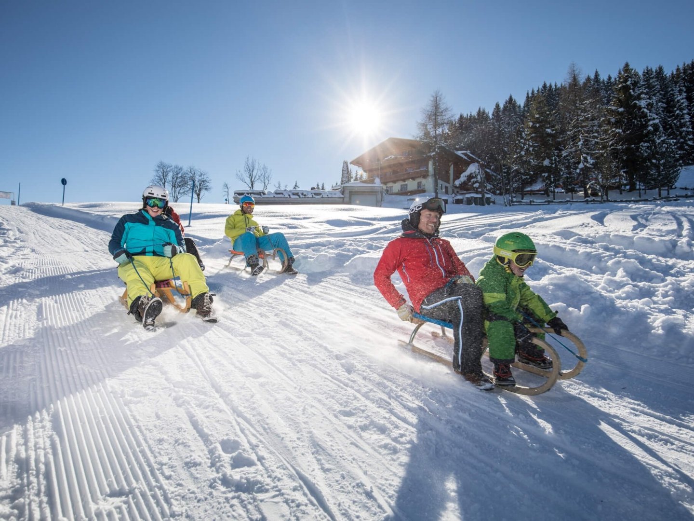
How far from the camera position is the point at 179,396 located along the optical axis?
87.4 inches

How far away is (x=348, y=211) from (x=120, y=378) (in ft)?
65.8

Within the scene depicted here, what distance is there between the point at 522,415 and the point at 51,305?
17.8 feet

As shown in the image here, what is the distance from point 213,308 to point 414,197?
3841 centimetres

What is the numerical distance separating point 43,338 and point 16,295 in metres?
2.10

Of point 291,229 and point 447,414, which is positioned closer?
point 447,414

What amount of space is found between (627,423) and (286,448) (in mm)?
2253

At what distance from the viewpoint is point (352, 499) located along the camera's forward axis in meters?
1.54

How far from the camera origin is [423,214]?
10.6 feet

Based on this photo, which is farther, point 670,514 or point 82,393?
point 82,393

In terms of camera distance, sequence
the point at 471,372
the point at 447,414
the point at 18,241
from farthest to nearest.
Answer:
the point at 18,241, the point at 471,372, the point at 447,414

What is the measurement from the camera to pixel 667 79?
46.0 meters

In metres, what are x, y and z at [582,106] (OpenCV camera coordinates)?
(28.12, -18.34, 38.12)

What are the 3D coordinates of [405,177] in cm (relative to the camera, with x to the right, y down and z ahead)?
(841, -1193, 4581)

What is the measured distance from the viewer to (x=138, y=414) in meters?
2.03

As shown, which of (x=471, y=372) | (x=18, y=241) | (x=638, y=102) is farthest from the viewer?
(x=638, y=102)

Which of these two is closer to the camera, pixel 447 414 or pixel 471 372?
pixel 447 414

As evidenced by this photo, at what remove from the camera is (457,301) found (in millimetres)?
2668

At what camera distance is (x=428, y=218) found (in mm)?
3229

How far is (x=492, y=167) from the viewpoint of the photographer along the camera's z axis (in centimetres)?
4628

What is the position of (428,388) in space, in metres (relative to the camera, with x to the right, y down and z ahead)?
(0.63, 0.99, 2.46)

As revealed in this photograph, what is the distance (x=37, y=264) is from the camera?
651 centimetres

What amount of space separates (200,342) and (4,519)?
1.78m
